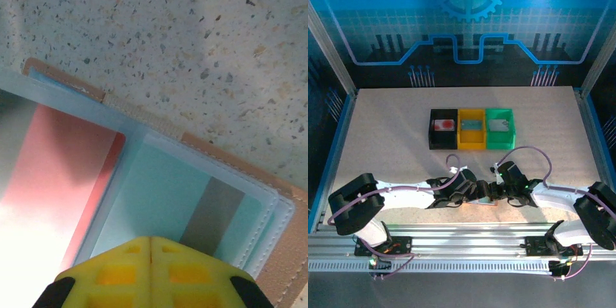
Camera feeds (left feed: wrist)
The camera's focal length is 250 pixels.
distance between the red card seen at column 37, row 167 and the spot at pixel column 299, row 140 (cm) = 10.5
farther one between the spot at pixel column 166, row 43 and the spot at pixel column 226, row 257 = spot at pixel column 166, row 43
the red card seen at column 37, row 167 vs the spot at pixel column 299, row 140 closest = spot at pixel column 299, row 140
nearer the camera, the spot at pixel column 72, row 19 or the spot at pixel column 258, row 22 = spot at pixel column 258, row 22
the spot at pixel column 212, row 91 camera distance (cm) = 9.9
distance camera to the spot at pixel column 226, row 32 (cm) = 9.8
dist the spot at pixel column 226, row 257 to the spot at pixel column 258, row 22 (cm) = 8.6
